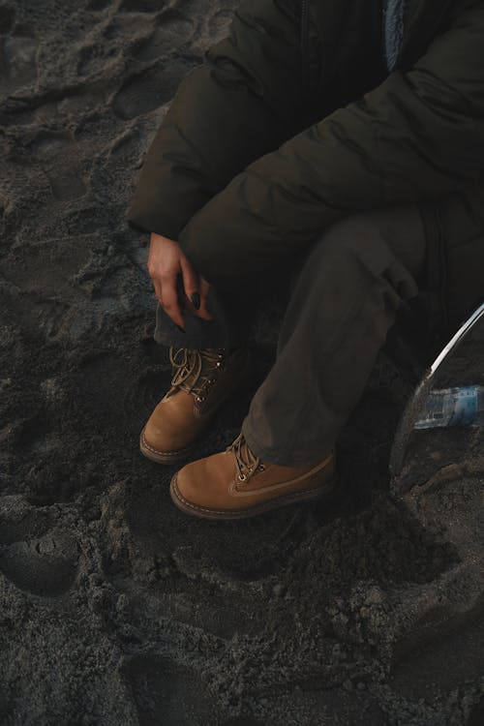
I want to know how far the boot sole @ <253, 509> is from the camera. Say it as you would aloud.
one hundred eighty-three centimetres
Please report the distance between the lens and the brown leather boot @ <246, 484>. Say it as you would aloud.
one hundred eighty-two centimetres
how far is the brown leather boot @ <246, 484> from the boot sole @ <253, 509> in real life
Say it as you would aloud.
five centimetres
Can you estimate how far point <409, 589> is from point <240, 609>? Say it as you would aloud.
twenty-five centimetres
